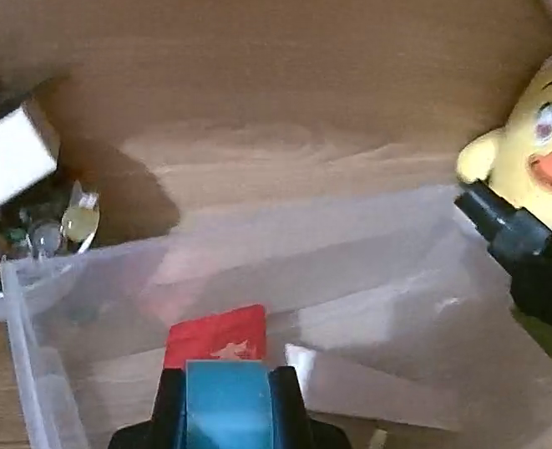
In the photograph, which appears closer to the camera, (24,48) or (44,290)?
(44,290)

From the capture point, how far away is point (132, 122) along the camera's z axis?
30.0 cm

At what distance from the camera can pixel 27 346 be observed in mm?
167

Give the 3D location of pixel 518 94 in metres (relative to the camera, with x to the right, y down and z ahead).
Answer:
(0.200, -0.109, 0.382)

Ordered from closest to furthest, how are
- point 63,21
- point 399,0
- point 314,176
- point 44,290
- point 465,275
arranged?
point 44,290 → point 63,21 → point 399,0 → point 465,275 → point 314,176

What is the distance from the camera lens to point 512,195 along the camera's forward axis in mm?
331

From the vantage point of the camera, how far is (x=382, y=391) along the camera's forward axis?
257 millimetres

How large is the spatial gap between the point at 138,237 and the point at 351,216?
0.506 feet

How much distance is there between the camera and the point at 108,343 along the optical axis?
0.247m

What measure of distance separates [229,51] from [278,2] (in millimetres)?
41

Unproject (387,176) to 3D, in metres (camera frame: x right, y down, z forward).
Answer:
(0.088, -0.038, 0.395)

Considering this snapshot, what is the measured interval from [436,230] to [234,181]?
0.139 m

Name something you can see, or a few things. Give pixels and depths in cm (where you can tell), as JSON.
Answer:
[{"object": "red packet", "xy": [224, 334], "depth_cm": 24.5}, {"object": "clear plastic bin", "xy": [32, 350]}]

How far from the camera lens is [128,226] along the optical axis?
13.44 inches

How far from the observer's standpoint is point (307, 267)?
11.26 inches

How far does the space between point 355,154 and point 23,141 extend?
0.770 feet

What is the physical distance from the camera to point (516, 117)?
1.144 ft

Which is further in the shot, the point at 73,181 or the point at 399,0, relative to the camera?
the point at 399,0
